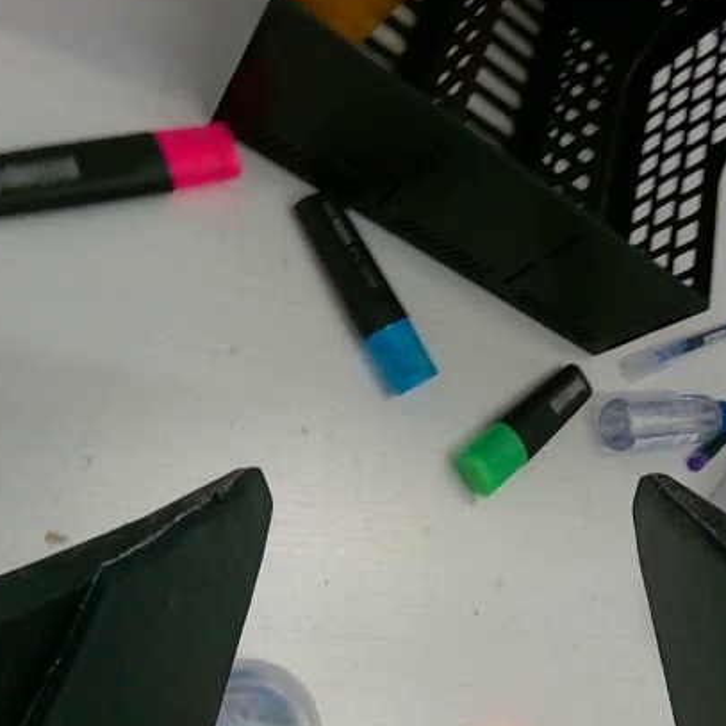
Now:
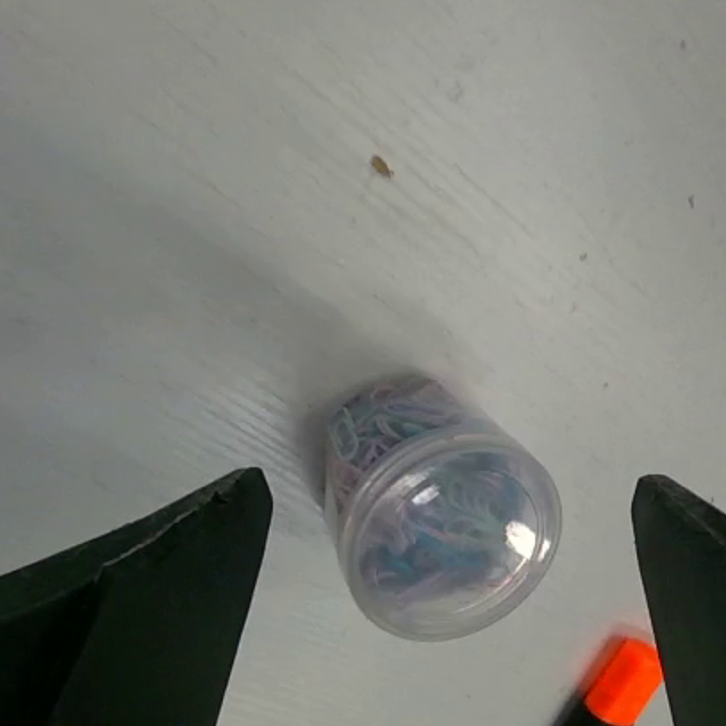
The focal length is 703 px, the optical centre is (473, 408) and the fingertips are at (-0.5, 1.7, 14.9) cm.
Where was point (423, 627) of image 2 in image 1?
out of view
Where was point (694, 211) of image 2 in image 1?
[311, 435]
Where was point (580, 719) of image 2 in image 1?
out of view
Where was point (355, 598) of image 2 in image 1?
out of view
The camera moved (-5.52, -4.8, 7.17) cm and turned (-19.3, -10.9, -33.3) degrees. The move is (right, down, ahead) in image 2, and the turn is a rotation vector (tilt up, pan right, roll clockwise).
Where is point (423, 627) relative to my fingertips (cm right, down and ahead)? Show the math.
In image 1: out of view, so can't triangulate
Estimated depth ≈ 18.7 cm
Right of the camera = (x - centre x) * depth / focal length = (423 - 473) * 18.7 / 703 = -1.3 cm
Down from the camera = (y - centre y) * depth / focal length = (627 - 408) * 18.7 / 703 = 5.8 cm
From the fingertips = (right, down, depth) - fingertips = (-1.3, 5.8, 18.7) - (-0.5, 1.7, 14.9) = (-0.8, 4.1, 3.8) cm
If I closed now, would that point be between the fingertips? no
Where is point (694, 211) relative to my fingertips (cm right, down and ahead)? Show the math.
In image 1: (311, 435)
Lens distortion: small
With the camera's turn undone = (311, 435) rotated by (19.3, 10.9, 33.3) degrees = (517, 147)
Disparity in x = 517 - 694 = -177 px
Pixels from centre = 517 - 473 = 44 px
Depth = (focal length * move right - pixels from centre * move ahead) / disparity = (703 * (-5.52) - 44 * 7.17) / (-177) = (-3880.56 - 315.48) / (-177) = -4196.04 / (-177) = 23.7 cm
Right of the camera = (x - centre x) * depth / focal length = (694 - 473) * 23.7 / 703 = 7.5 cm
Down from the camera = (y - centre y) * depth / focal length = (211 - 408) * 23.7 / 703 = -6.6 cm
From the fingertips = (right, down, depth) - fingertips = (7.5, -6.6, 23.7) - (-0.5, 1.7, 14.9) = (8.0, -8.3, 8.8) cm
If I closed now, would that point be between the fingertips? no
